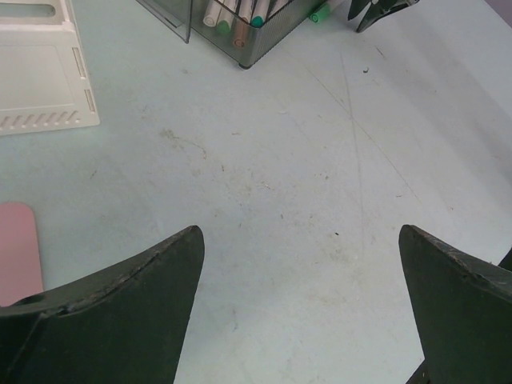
the pink sheet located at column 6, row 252 offset from the gripper tips along pointing direction: 0.023 m
L/R of the pink sheet w.r.t. gripper: left
